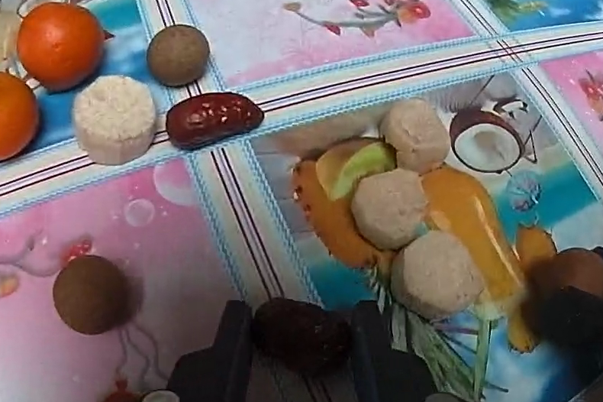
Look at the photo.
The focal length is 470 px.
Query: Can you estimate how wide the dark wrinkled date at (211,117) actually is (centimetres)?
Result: 1.6
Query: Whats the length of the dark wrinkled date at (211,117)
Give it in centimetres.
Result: 3.0
